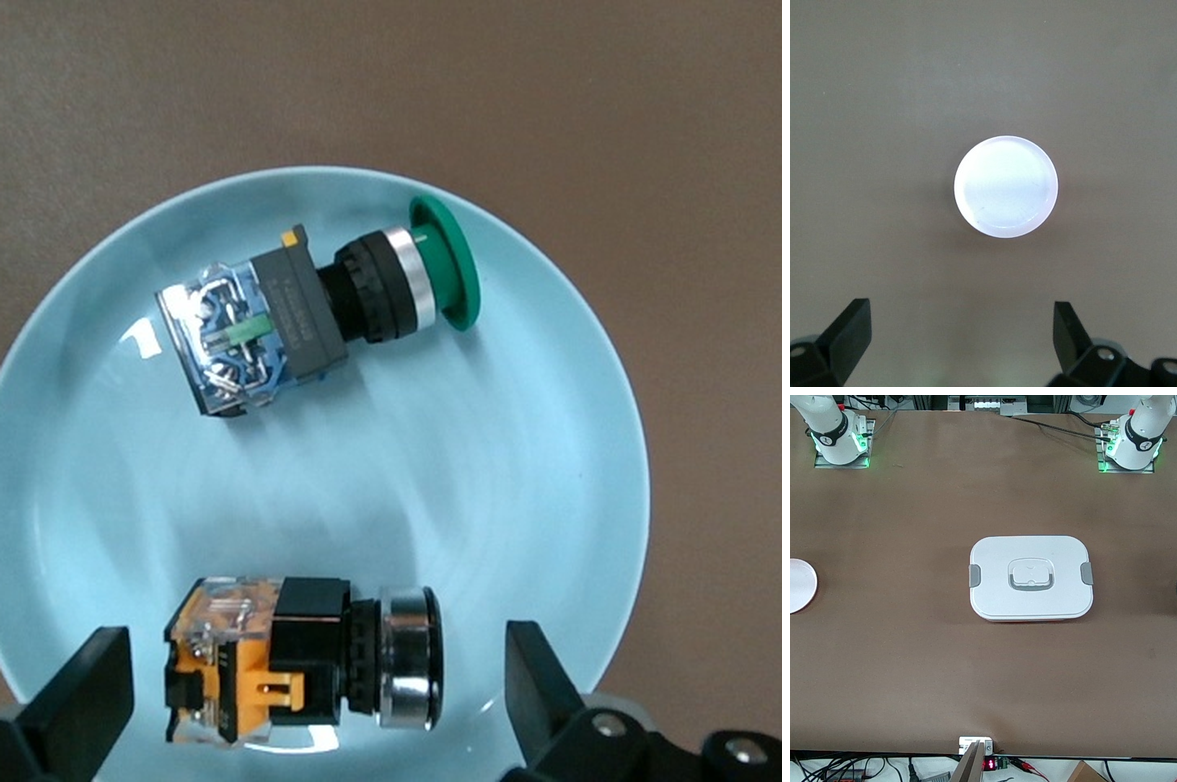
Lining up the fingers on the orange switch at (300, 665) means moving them 0.004 meters to the left and 0.000 meters down.
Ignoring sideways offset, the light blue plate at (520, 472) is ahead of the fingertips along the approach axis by 0.034 meters.
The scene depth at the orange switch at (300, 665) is 0.150 meters.
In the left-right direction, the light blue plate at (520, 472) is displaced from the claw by 0.059 meters to the right.
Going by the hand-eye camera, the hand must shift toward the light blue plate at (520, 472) up.
